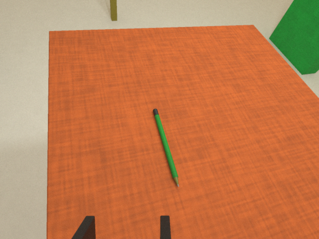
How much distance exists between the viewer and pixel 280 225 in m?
0.274

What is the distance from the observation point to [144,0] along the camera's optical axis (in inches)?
72.99

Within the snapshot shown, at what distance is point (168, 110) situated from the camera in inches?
14.09

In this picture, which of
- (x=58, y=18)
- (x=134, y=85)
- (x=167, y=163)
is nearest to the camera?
(x=167, y=163)

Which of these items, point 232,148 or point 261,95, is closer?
point 232,148

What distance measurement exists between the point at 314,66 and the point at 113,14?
1.544m

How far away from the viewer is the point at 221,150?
0.327m

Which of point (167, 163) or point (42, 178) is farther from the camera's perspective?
point (42, 178)

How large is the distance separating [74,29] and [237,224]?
1.610m

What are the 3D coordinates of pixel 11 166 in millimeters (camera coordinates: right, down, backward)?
(-636, 201, -877)

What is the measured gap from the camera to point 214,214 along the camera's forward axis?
0.886ft

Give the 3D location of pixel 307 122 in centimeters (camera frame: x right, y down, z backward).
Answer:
(28.2, 0.6, -38.9)

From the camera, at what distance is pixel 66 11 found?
5.216 feet

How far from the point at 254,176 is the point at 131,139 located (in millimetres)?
196

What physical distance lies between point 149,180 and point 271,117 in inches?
10.35

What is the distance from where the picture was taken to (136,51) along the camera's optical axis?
43.8cm

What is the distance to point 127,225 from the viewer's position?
24.8 cm

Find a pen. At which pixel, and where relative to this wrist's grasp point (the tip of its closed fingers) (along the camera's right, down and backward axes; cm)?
(166, 147), offset (2.7, -1.8, -19.9)
